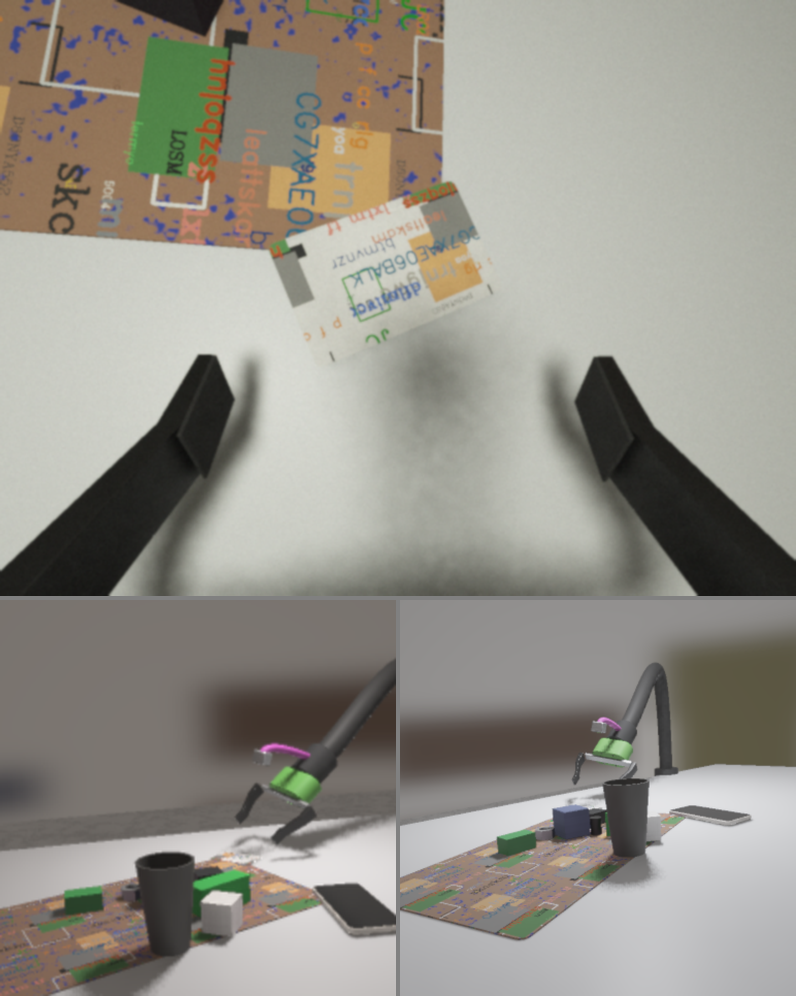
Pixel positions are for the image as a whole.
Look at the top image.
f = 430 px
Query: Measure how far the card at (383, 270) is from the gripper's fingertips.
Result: Around 63 mm
